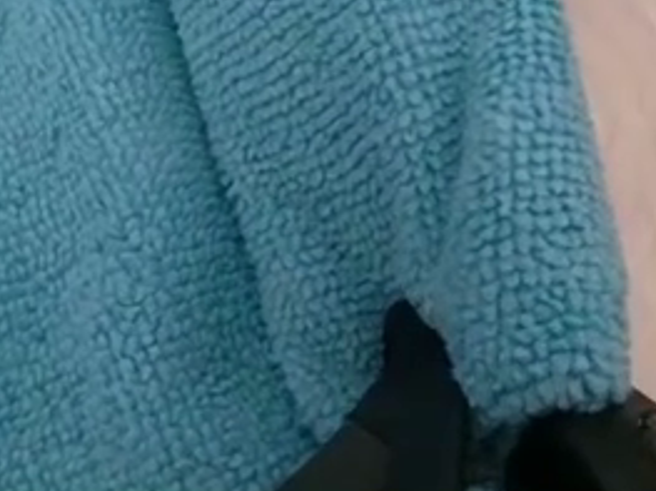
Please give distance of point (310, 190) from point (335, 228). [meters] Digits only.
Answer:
0.006
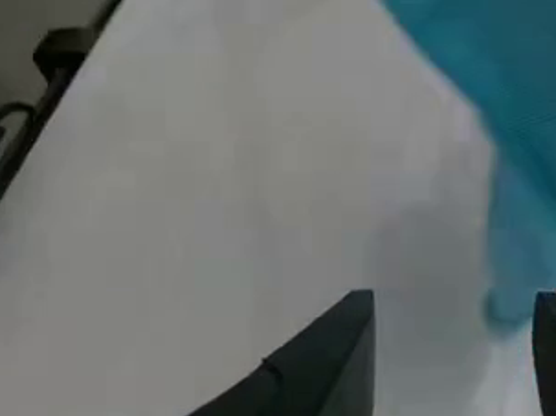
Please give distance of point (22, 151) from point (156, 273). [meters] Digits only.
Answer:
0.123
